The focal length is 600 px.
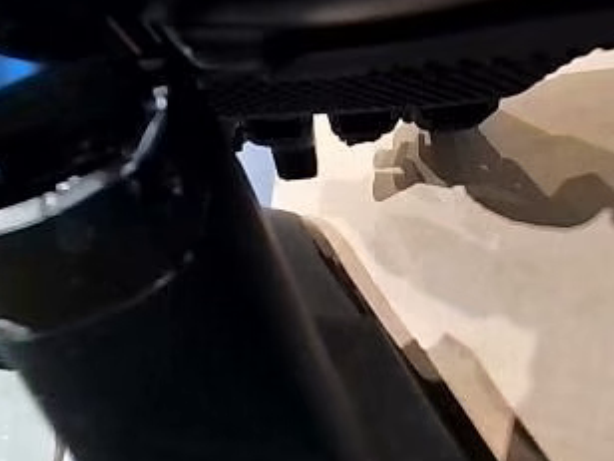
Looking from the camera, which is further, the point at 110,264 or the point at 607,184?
the point at 607,184

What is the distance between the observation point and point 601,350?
0.108m

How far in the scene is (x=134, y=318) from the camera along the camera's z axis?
0.170ft

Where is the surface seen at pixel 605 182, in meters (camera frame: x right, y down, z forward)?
(0.057, -0.009, 0.116)

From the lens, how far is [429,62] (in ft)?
0.203

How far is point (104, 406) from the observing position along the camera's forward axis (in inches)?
2.15

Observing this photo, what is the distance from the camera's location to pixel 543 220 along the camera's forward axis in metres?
0.125

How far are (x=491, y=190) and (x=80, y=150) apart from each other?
107 mm

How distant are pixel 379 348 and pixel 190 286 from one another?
6.6cm

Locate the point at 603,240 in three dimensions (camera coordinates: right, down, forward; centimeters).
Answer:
(5.6, 0.2, 11.4)

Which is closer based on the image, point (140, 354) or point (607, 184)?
point (140, 354)

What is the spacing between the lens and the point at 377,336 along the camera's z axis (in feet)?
0.373

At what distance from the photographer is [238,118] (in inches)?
2.94

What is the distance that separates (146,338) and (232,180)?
1.7 cm

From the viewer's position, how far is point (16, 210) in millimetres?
50

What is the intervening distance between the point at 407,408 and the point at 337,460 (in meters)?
0.042

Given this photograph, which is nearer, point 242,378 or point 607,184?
point 242,378

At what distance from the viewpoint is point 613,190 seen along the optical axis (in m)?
0.115

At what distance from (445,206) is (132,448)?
111 millimetres

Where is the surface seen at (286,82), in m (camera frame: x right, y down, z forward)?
(-0.002, -0.015, 0.062)
